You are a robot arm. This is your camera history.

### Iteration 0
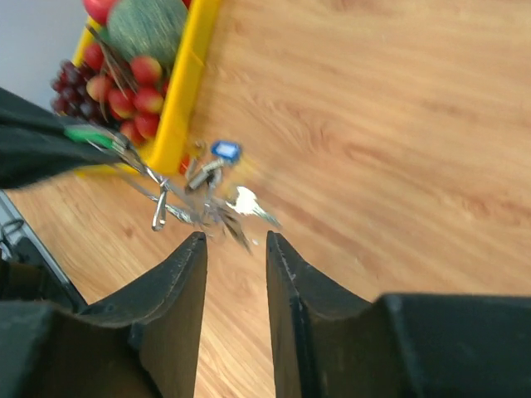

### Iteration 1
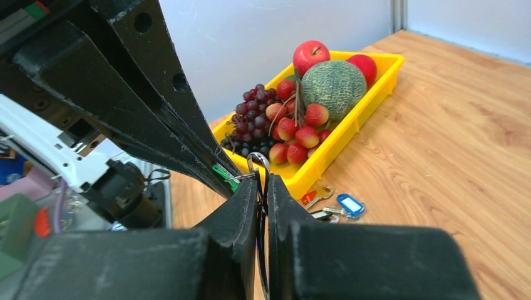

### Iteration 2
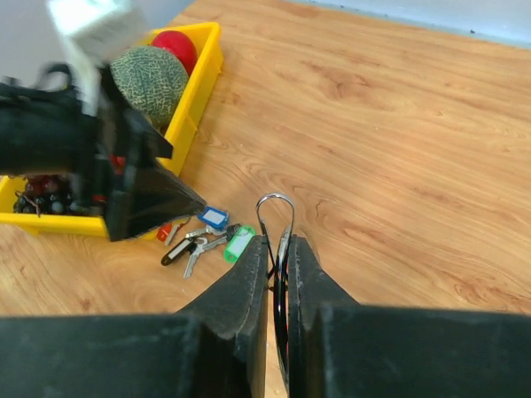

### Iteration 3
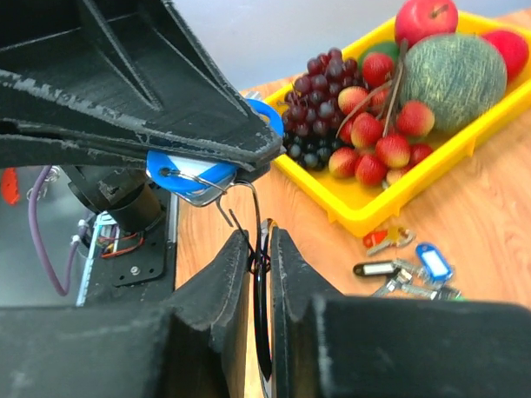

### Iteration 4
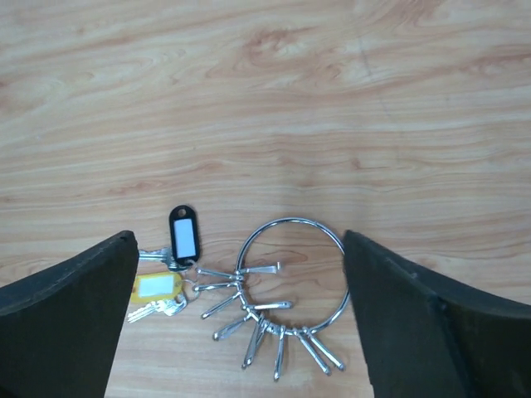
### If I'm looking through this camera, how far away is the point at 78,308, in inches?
4in.

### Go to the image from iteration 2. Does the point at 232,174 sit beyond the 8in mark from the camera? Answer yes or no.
Yes.

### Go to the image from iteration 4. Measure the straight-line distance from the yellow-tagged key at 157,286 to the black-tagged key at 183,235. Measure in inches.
2in.

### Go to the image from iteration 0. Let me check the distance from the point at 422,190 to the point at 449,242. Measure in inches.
2in.

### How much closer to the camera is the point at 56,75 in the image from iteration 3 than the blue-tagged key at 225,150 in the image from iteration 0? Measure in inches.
14in.

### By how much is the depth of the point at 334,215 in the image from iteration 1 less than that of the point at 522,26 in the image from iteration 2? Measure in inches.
4in.

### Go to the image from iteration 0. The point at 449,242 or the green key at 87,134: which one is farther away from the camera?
The point at 449,242.

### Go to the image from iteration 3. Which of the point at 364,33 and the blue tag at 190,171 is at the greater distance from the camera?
The point at 364,33.

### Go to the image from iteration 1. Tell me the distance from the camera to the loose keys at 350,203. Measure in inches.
16in.

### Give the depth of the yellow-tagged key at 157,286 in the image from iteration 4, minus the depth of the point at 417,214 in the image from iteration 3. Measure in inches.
-6in.

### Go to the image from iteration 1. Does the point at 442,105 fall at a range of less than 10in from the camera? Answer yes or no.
No.

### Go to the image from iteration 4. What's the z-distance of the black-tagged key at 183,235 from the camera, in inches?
11in.

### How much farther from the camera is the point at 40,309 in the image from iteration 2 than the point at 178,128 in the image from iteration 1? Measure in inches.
13in.

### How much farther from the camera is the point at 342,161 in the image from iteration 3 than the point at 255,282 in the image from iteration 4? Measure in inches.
8in.

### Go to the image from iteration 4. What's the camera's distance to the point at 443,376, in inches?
3in.

